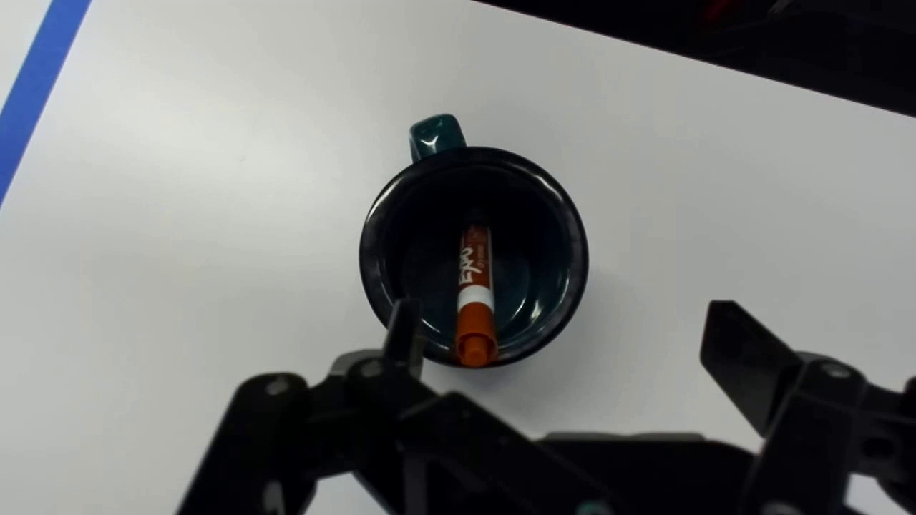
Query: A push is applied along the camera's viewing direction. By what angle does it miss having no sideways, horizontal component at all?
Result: About 10 deg
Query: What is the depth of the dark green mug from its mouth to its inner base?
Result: About 3.3 in
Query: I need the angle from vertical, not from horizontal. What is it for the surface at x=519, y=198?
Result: About 6 deg
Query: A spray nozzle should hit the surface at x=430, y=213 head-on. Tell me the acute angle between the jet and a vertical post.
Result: About 83 deg
